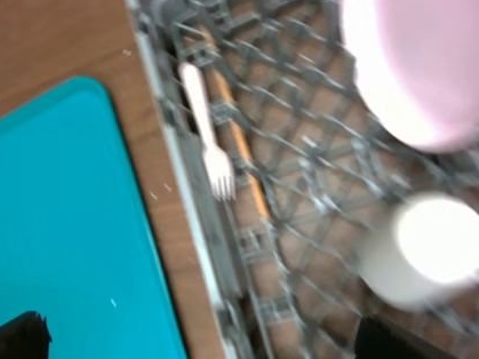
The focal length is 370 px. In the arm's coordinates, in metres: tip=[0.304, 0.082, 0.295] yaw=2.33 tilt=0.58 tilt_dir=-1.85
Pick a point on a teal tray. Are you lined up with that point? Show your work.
Teal tray: pixel (53, 240)
Spot straight below the gripper: (295, 250)
Error right in the picture ≈ -0.308 m
Error up in the picture ≈ 0.003 m
Picture right, in the arm's axes = (cos(yaw), sin(yaw)) = (cos(2.33), sin(2.33)) = (-0.688, 0.725)
Picture up, in the arm's axes = (-sin(yaw), cos(yaw)) = (-0.725, -0.688)
Move = error right × picture right + error up × picture up = -0.308 × (-0.688, 0.725) + 0.003 × (-0.725, -0.688) = (0.210, -0.225) m
Goal = tip + move = (0.304, 0.082) + (0.210, -0.225) = (0.514, -0.143) m
Distance to move = √(0.210² + (-0.225)²) = 0.308 m
Lined up (within 0.02 m)? 0.308 ≥ 0.02, so no
